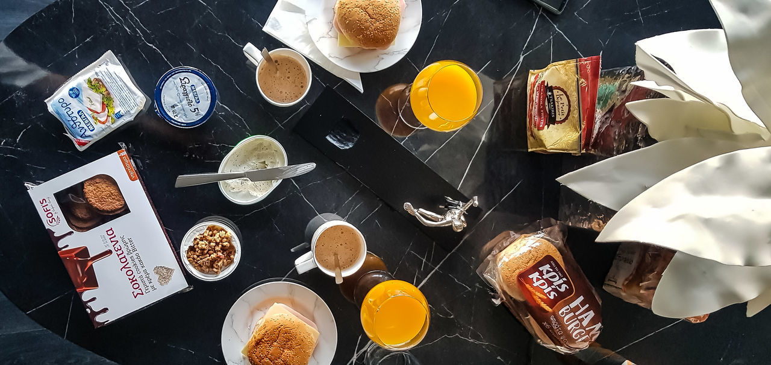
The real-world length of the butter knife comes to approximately 20 cm.
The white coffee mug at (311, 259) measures 8 cm across.
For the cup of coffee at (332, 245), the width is 9 cm.
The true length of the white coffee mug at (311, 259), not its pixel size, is 11 cm.
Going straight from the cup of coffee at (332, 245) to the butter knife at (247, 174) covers 17 cm.
